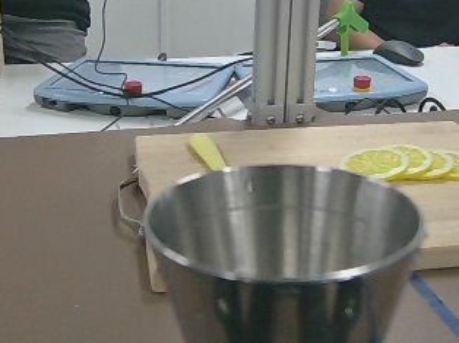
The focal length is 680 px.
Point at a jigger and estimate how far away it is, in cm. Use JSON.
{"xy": [285, 259], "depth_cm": 14.3}
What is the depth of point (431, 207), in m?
0.51
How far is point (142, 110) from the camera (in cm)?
104.7
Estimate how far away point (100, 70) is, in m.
1.18
